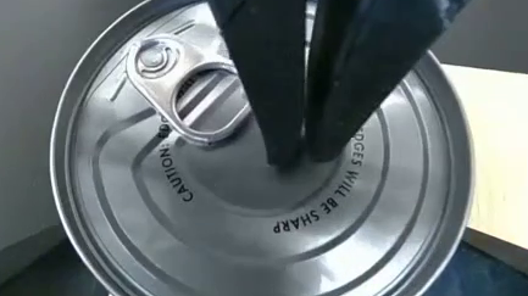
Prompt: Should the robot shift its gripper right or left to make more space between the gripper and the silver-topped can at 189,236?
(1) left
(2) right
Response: 2

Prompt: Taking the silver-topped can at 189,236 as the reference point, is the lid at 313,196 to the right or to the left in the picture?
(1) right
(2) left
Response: 1

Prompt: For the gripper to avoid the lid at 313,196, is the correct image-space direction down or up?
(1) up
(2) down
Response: 2

